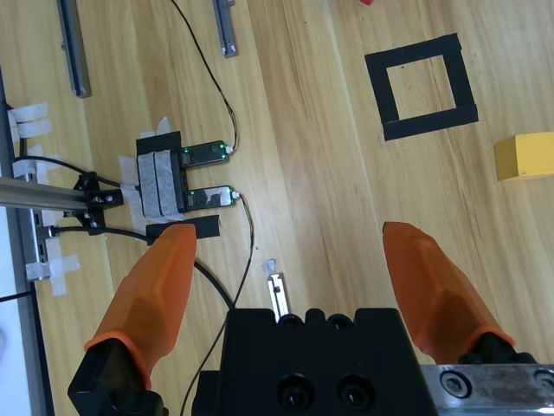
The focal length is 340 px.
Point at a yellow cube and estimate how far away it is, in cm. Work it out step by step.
Location: (524, 156)
Edges: (523, 133), (526, 177)
Apparent span = √((526 − 523)² + (177 − 133)²) = 44 px
True span ≈ 4.3 cm
Depth = focal length × true span ÷ apparent span = 340 × 4.3 ÷ 44 = 33.2 cm
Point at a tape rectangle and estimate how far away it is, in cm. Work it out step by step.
Location: (428, 126)
Edges: (375, 99), (468, 76)
Apparent span = √((468 − 375)² + (99 − 76)²) = 96 px
True span ≈ 10.3 cm
Depth = focal length × true span ÷ apparent span = 340 × 10.3 ÷ 96 = 36.5 cm
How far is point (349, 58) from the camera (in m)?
0.39
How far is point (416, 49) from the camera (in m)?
0.38
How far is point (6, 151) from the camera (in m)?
0.42
